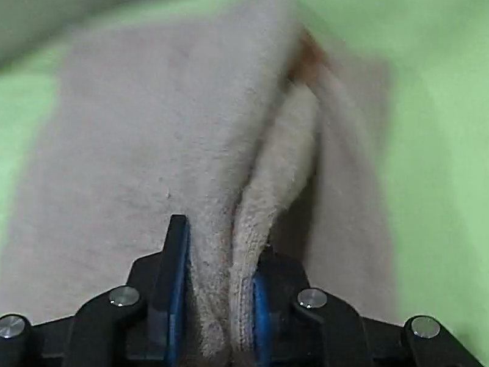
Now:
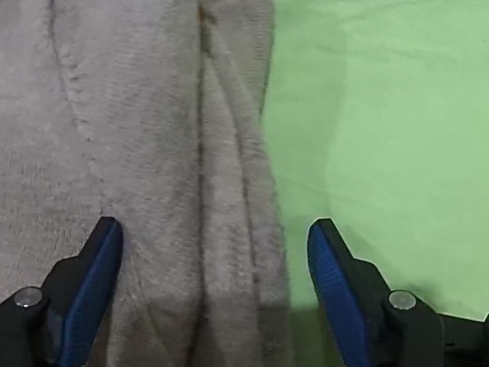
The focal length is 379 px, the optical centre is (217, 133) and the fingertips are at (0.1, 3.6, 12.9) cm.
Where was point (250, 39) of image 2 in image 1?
[372, 96]
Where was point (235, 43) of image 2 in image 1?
[359, 100]
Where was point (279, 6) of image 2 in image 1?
[397, 66]
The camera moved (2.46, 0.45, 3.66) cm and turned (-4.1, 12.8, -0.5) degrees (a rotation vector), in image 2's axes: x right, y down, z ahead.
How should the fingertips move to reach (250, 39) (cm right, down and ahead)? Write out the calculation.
Match in image 1: (372, 96)
Lens distortion: too large to triangulate
Depth ≈ 13.6 cm
Right of the camera = (x - centre x) * depth / focal length = (250 - 217) * 13.6 / 379 = 1.2 cm
Down from the camera = (y - centre y) * depth / focal length = (39 - 133) * 13.6 / 379 = -3.4 cm
From the fingertips = (right, down, depth) - fingertips = (1.2, -3.4, 13.6) - (0.1, 3.6, 12.9) = (1.1, -7.0, 0.7) cm
Would the fingertips close on that exact spot? no
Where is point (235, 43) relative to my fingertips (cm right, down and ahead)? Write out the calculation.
Match in image 1: (359, 100)
Lens distortion: too large to triangulate
Depth ≈ 13.5 cm
Right of the camera = (x - centre x) * depth / focal length = (235 - 217) * 13.5 / 379 = 0.6 cm
Down from the camera = (y - centre y) * depth / focal length = (43 - 133) * 13.5 / 379 = -3.2 cm
From the fingertips = (right, down, depth) - fingertips = (0.6, -3.2, 13.5) - (0.1, 3.6, 12.9) = (0.5, -6.8, 0.6) cm
Would the fingertips close on that exact spot? no
